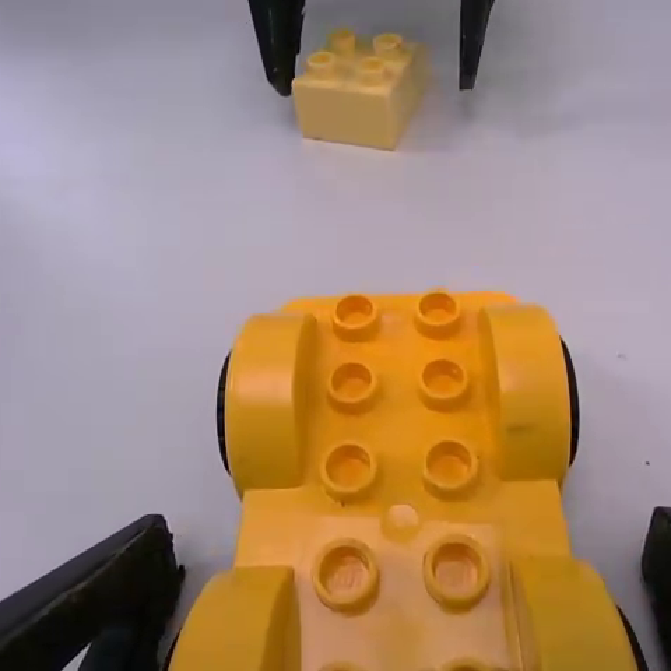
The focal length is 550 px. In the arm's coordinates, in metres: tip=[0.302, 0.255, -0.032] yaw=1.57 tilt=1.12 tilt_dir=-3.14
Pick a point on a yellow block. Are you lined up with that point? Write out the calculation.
Yellow block: at (358, 90)
Going straight down, the gripper lands at: (409, 542)
Gap right in the image ≈ -0.013 m
Gap up in the image ≈ 0.131 m
Image right, in the arm's axes = (cos(yaw), sin(yaw)) = (cos(1.57), sin(1.57)) = (0.001, 1.000)
Image up, in the arm's axes = (-sin(yaw), cos(yaw)) = (-1.000, 0.001)
Move = gap right × image right + gap up × image up = -0.013 × (0.001, 1.000) + 0.131 × (-1.000, 0.001) = (-0.131, -0.013) m
Target = tip + move = (0.302, 0.255) + (-0.131, -0.013) = (0.171, 0.242) m
Length of the move = √((-0.131)² + (-0.013)²) = 0.132 m
Lined up (within 0.02 m)? 0.132 ≥ 0.02, so no
